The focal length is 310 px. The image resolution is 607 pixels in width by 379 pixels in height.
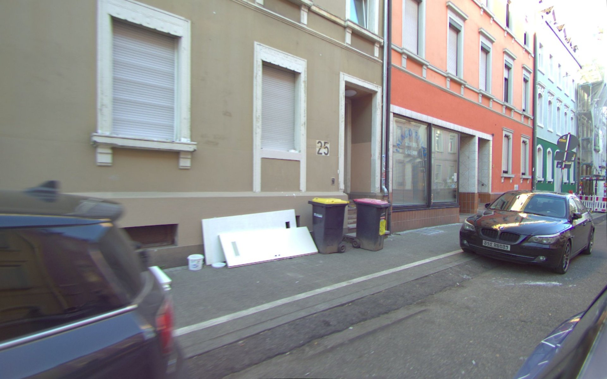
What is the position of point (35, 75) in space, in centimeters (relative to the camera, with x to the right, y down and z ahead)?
(-336, -135, 399)

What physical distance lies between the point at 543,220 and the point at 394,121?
4.51 m

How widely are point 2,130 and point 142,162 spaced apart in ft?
5.20

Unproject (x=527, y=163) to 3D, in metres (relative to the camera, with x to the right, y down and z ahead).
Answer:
(12.48, -1.17, 17.18)

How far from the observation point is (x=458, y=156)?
1309 centimetres

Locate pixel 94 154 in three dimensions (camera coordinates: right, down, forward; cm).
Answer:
(-286, -43, 438)

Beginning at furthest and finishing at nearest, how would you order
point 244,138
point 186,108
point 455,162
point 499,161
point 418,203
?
point 499,161, point 455,162, point 418,203, point 244,138, point 186,108

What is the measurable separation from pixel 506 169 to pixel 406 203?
29.2 ft

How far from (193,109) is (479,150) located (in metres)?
13.2

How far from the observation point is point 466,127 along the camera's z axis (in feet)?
39.3

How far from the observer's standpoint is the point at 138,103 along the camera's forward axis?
4894 millimetres

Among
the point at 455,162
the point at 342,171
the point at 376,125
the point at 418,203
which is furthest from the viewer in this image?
the point at 455,162

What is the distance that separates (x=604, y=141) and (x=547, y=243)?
31349 millimetres

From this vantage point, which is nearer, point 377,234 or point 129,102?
point 129,102

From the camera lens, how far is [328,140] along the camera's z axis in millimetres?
7253

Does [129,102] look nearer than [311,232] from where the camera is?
Yes

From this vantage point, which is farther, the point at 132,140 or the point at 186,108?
the point at 186,108

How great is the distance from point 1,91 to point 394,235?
792cm

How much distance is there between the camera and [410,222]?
31.5 ft

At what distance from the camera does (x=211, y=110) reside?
5480mm

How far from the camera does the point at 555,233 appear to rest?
562 centimetres

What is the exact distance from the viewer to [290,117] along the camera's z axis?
269 inches

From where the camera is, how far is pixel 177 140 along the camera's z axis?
500 centimetres
